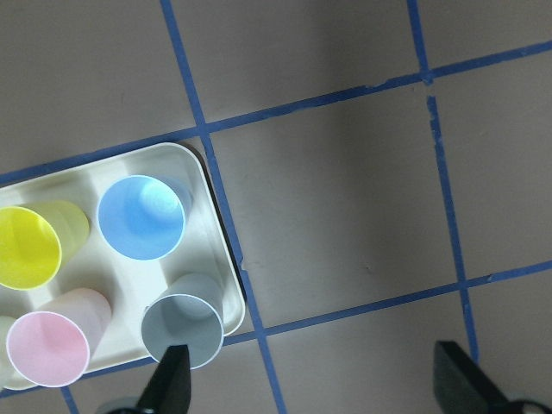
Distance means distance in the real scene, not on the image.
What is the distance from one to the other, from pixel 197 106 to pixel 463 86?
0.278 m

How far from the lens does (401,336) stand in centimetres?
47.2

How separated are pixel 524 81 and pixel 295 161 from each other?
0.839 feet

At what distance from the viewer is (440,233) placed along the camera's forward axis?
449 mm

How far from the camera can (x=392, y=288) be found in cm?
46.0

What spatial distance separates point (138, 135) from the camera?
419 mm

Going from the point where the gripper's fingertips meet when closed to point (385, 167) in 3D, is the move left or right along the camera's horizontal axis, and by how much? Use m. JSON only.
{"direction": "right", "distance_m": 0.104}

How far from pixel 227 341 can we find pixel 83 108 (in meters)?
0.299

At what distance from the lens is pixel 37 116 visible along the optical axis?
1.349ft

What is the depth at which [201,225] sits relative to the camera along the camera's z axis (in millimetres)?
437

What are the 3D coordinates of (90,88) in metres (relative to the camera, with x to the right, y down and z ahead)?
(-0.192, -0.123, 0.407)

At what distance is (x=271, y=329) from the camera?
464mm

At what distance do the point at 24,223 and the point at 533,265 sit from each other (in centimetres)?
54.5

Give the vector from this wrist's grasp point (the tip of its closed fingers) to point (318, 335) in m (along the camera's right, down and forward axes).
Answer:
(0.035, 0.092, 0.308)

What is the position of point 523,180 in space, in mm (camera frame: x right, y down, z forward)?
(271, -31, 440)

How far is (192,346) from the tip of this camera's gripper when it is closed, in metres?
0.275

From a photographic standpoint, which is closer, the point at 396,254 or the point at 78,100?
the point at 78,100

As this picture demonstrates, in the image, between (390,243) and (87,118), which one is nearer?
(87,118)

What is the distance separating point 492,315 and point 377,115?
0.273 metres

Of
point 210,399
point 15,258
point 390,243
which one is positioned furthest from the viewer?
point 210,399

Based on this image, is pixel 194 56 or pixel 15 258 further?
pixel 194 56

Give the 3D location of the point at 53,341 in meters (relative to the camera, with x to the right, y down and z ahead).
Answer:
(-0.210, 0.124, 0.374)

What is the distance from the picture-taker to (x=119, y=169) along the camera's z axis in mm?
423

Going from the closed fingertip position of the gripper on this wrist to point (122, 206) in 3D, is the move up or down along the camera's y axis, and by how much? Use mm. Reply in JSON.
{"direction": "up", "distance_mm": 59}

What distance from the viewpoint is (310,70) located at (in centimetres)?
41.1

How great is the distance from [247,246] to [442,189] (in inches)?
8.80

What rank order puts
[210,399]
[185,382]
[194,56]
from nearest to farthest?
[185,382] < [194,56] < [210,399]
